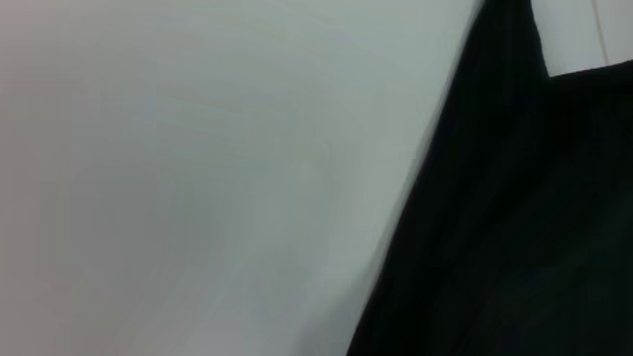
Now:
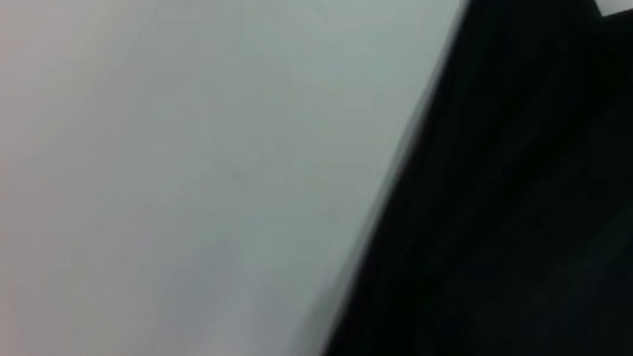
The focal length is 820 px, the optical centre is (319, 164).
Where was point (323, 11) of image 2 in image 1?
[369, 41]
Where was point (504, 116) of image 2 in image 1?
[488, 150]
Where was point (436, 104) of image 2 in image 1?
[439, 133]
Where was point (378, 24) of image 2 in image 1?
[404, 59]
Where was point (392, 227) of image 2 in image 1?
[409, 231]
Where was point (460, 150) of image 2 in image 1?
[458, 173]
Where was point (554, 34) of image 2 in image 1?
[521, 87]
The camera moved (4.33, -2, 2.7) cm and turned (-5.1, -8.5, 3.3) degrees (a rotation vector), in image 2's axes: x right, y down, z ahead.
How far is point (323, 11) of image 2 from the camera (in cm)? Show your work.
Same point in image 1: (369, 41)
Lens distortion: small
With the camera's turn undone = (369, 41) rotated by (5.1, 8.5, -3.3) degrees = (486, -45)
Shift in x = 486 - 323 = 163 px
Pixels from centre = 486 - 319 = 167 px
Depth = (focal length × move right - pixels from centre × move ahead) / shift = (820 × 4.33 - 167 × 2.7) / 163 = (3550.6 - 450.9) / 163 = 3099.7 / 163 = 19.0 cm
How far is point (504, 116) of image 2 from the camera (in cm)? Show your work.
Same point in image 1: (488, 150)
Lens distortion: small
With the camera's turn undone = (488, 150) rotated by (5.1, 8.5, -3.3) degrees = (618, 61)
Shift in x = 618 - 504 = 114 px
Pixels from centre = 618 - 319 = 299 px
Depth = (focal length × move right - pixels from centre × move ahead) / shift = (820 × 4.33 - 299 × 2.7) / 114 = (3550.6 - 807.3) / 114 = 2743.3 / 114 = 24.1 cm
